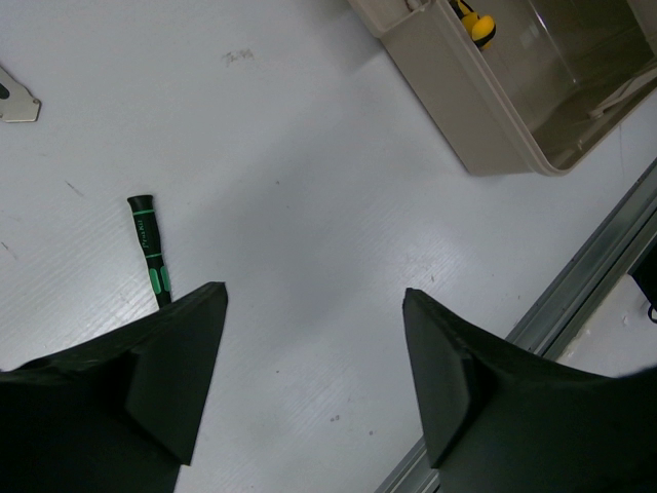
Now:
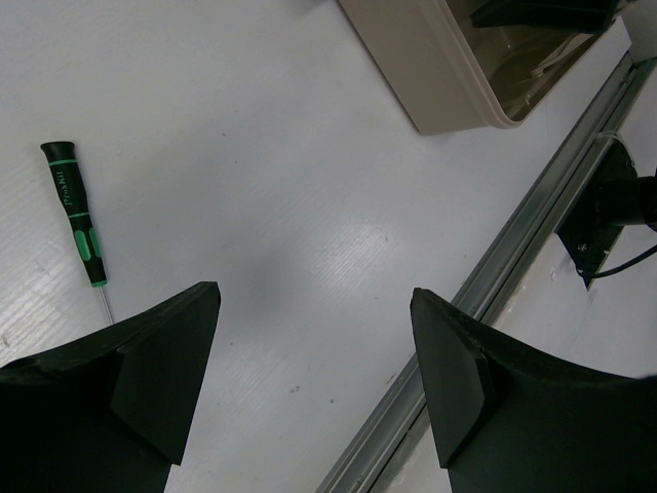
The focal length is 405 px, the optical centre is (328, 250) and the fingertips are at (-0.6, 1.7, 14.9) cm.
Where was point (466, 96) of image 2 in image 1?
[510, 144]
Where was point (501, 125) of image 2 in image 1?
[546, 173]
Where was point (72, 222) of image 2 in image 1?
[148, 261]
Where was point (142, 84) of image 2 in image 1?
[209, 142]
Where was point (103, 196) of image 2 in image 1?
[174, 238]
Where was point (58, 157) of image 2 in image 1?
[139, 208]
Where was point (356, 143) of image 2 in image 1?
[404, 186]
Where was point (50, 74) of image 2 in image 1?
[138, 139]
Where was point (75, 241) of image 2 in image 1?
[150, 277]
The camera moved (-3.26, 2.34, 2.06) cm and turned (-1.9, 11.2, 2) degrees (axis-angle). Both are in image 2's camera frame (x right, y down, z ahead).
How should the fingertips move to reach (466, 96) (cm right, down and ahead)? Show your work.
Same point in image 1: (510, 144)
Lens distortion: small
Corrected for the turn = (510, 144) rotated by (1.9, -11.2, -2) degrees = (419, 132)
Disparity in x = 419 - 466 = -47 px
Pixels from centre = 419 - 328 = 91 px
Depth = (focal length * move right - pixels from centre * move ahead) / disparity = (405 * (-3.26) - 91 * 2.06) / (-47) = (-1320.3 - 187.46) / (-47) = -1507.76 / (-47) = 32.1 cm
Right of the camera ~ 11.1 cm
Down from the camera ~ -12.3 cm
From the fingertips = (right, down, depth) - fingertips = (11.1, -12.3, 32.1) - (-0.6, 1.7, 14.9) = (11.7, -14.0, 17.2) cm
Between the fingers? no
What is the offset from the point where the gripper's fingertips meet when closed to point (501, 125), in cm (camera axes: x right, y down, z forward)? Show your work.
Same point in image 1: (546, 173)
Lens distortion: small
Corrected for the turn = (546, 173) rotated by (1.9, -11.2, -2) degrees = (451, 160)
Disparity in x = 451 - 501 = -50 px
Pixels from centre = 451 - 328 = 123 px
Depth = (focal length * move right - pixels from centre * move ahead) / disparity = (405 * (-3.26) - 123 * 2.06) / (-50) = (-1320.3 - 253.38) / (-50) = -1573.68 / (-50) = 31.5 cm
Right of the camera = (x - centre x) * depth / focal length = (501 - 328) * 31.5 / 405 = 13.5 cm
Down from the camera = (y - centre y) * depth / focal length = (125 - 250) * 31.5 / 405 = -9.7 cm
From the fingertips = (right, down, depth) - fingertips = (13.5, -9.7, 31.5) - (-0.6, 1.7, 14.9) = (14.1, -11.4, 16.6) cm
Between the fingers? no
